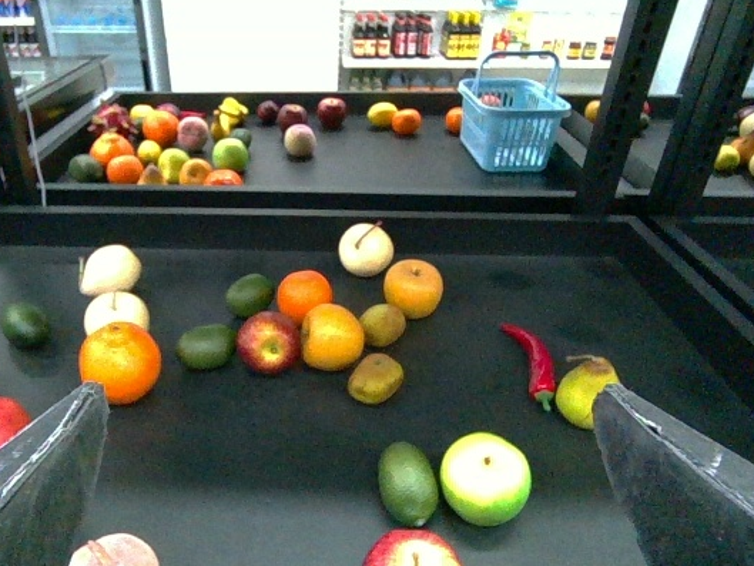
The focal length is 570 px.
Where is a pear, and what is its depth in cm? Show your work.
Position in the image: (586, 381)
Endpoints: (566, 417), (601, 356)
Span in the image = √((601 − 566)² + (417 − 356)²) = 70 px
Real span ≈ 8.3 cm
Depth = focal length × real span / span in the image = 570 × 8.3 / 70 = 67.6 cm
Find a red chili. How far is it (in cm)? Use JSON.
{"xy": [542, 388], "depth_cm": 70.4}
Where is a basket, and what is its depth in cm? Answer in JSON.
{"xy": [509, 136], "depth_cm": 141.8}
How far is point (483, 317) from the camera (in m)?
0.866
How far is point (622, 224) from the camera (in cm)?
101.0
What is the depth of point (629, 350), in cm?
79.5
